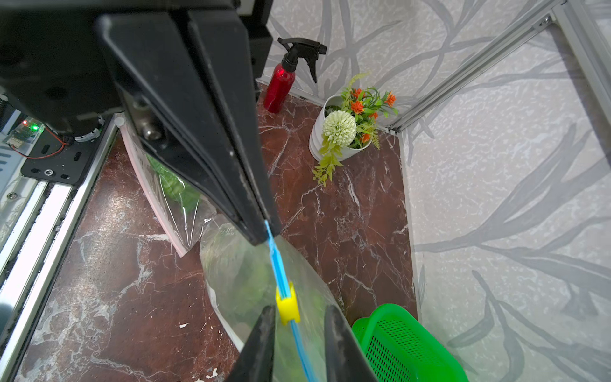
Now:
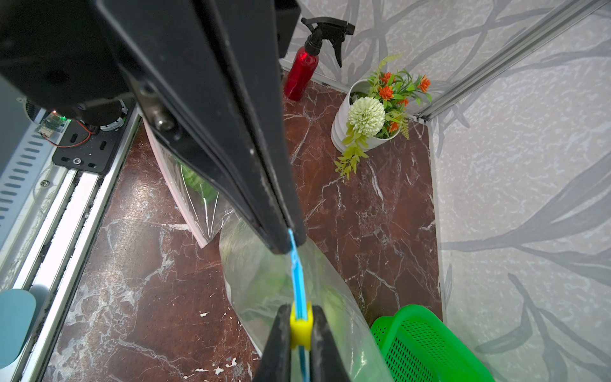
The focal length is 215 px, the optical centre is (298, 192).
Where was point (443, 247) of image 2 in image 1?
[416, 249]
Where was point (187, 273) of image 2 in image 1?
[166, 284]
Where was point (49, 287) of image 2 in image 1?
[14, 305]
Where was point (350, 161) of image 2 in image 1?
[326, 170]
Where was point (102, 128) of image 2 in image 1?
[77, 139]
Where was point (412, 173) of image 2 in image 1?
[385, 180]
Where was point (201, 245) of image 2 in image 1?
[181, 255]
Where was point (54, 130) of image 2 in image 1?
[23, 142]
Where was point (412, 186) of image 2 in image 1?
[386, 193]
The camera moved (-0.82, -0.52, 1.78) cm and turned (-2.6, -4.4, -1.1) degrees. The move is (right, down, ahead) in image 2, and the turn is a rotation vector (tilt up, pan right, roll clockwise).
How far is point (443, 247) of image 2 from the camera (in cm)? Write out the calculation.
In image 1: (416, 249)
Lens distortion: small
Corrected for the turn = (416, 249) rotated by (2.6, 4.4, 1.1) degrees = (436, 244)
Disparity in x = 436 − 443 = -7 px, too small to triangulate
Depth by eye ≈ 56.9 cm
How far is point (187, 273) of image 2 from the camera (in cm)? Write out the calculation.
In image 1: (166, 284)
Lens distortion: small, but non-square pixels can throw off triangulation
Depth by eye ≈ 36.0 cm
